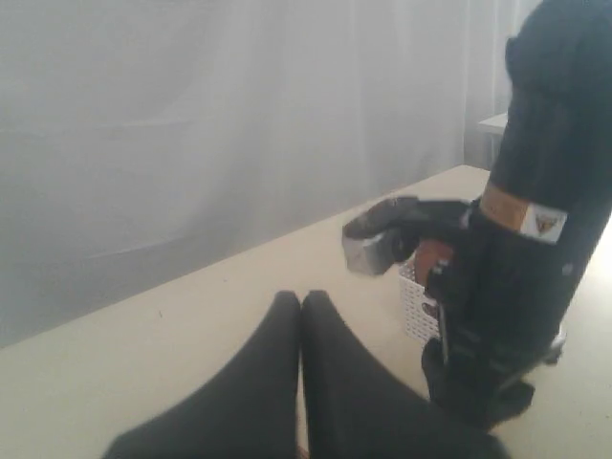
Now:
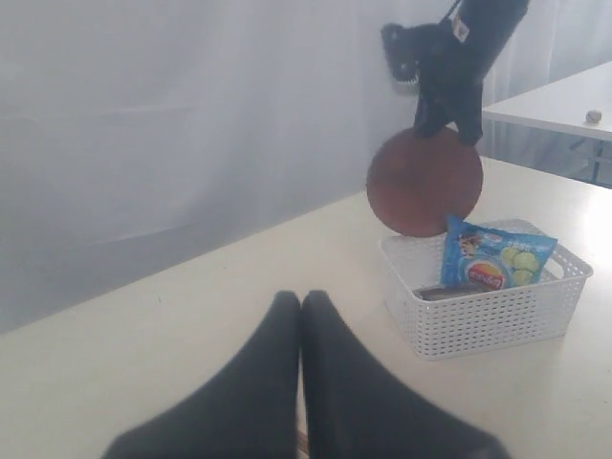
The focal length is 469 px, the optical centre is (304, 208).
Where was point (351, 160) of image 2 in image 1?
[351, 172]
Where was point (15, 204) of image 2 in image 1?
[17, 217]
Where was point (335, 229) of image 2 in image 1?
[335, 241]
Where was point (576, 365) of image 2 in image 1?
[577, 379]
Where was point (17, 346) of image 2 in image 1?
[18, 359]
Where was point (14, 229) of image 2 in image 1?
[16, 242]
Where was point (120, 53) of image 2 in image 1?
[124, 67]
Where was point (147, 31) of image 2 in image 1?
[150, 46]
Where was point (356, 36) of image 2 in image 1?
[356, 51]
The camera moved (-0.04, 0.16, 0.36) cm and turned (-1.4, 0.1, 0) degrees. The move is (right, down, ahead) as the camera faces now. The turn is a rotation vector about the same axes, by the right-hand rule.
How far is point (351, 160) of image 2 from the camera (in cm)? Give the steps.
Same point in image 1: (351, 172)
Lens distortion: small
Without the rotation = (351, 172) rotated by (1.4, -0.1, 0) degrees = (350, 160)
Parallax in x = 350 - 351 = -1 px, too small to triangulate
Depth ≈ 124.4 cm
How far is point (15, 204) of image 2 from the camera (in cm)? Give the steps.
Same point in image 1: (17, 217)
Lens distortion: small
Without the rotation = (17, 217) rotated by (1.4, -0.1, 0) degrees = (16, 206)
Parallax in y = 206 - 204 = 2 px, too small to triangulate
Depth ≈ 85.8 cm
